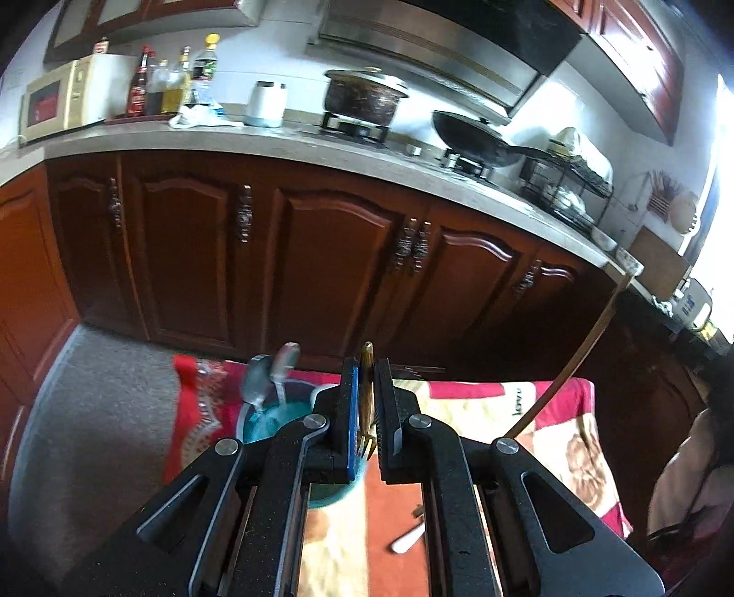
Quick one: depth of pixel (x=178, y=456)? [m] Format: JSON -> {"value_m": 0.266}
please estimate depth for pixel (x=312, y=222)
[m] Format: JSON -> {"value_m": 0.637}
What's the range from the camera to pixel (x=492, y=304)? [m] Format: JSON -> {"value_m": 0.862}
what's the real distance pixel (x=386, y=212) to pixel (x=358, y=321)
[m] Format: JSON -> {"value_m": 0.345}
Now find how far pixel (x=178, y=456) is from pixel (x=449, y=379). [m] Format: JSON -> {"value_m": 1.044}
